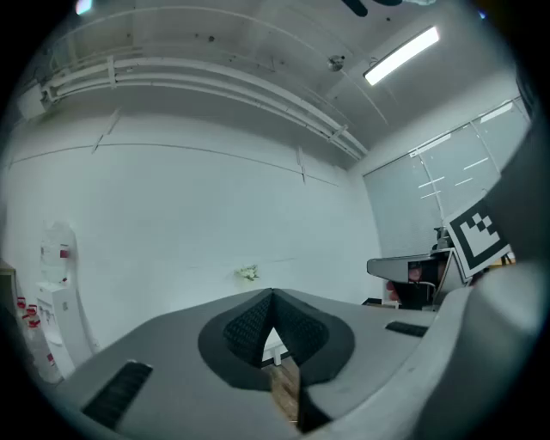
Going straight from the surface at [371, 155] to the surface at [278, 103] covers 2.07 m.
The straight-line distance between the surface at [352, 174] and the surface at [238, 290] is 2.89 m.
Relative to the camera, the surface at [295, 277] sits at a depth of 1.29 m.
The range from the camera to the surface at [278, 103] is 1.26 m.
